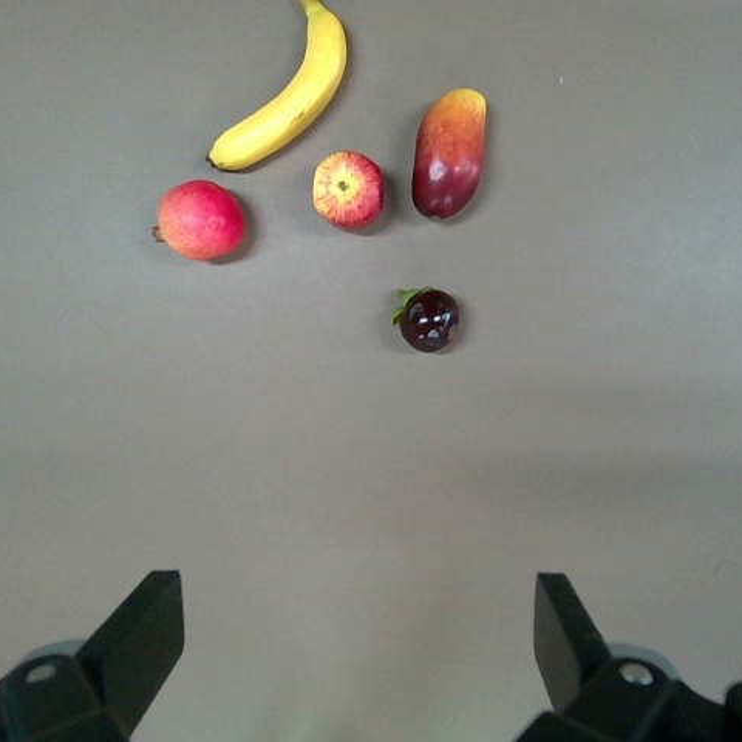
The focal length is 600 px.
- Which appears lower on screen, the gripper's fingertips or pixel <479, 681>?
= pixel <479, 681>
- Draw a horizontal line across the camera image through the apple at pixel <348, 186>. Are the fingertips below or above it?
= below
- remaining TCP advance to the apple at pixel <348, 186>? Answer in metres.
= 0.398
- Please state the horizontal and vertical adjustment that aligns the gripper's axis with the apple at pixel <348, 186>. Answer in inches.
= 1.3 left, 7.9 up
